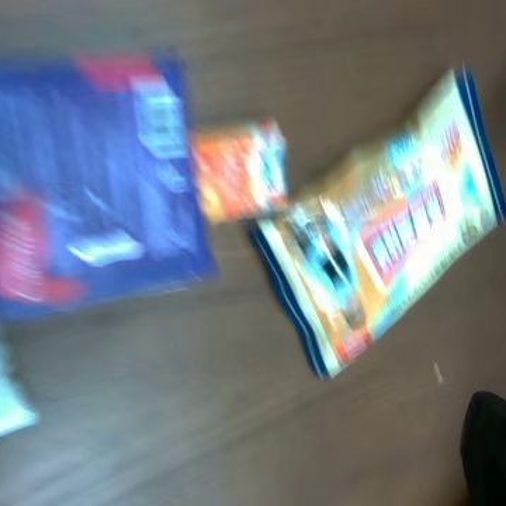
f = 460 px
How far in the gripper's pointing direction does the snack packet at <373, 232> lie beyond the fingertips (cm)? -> 24.1
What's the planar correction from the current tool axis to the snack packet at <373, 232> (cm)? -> right: 11.7, down: 6.2
